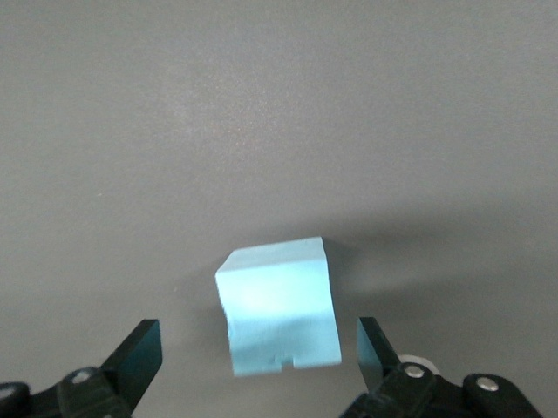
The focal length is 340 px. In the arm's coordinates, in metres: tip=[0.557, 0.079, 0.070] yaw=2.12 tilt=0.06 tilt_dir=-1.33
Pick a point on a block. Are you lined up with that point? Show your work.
Block: at (279, 310)
Where the gripper would land: (262, 333)
Offset right in the image ≈ 0.009 m
Offset up in the image ≈ 0.012 m
Image right, in the arm's axes = (cos(yaw), sin(yaw)) = (cos(2.12), sin(2.12)) = (-0.522, 0.853)
Image up, in the arm's axes = (-sin(yaw), cos(yaw)) = (-0.853, -0.522)
Move = offset right × image right + offset up × image up = 0.009 × (-0.522, 0.853) + 0.012 × (-0.853, -0.522) = (-0.015, 0.001) m
Target = tip + move = (0.557, 0.079) + (-0.015, 0.001) = (0.542, 0.080) m
Length of the move = √((-0.015)² + 0.001²) = 0.015 m
Lined up (within 0.02 m)? 0.015 < 0.02, so yes
